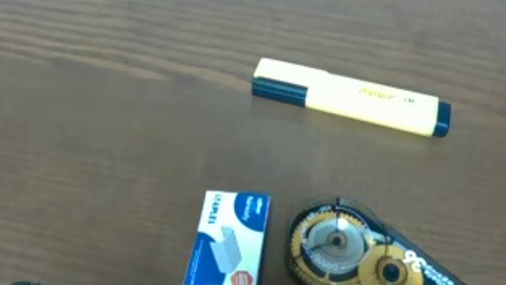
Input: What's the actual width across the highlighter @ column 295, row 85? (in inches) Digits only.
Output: 0.9
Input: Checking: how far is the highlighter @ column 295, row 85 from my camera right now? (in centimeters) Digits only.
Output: 30.8
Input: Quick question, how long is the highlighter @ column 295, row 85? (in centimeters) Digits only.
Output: 11.7
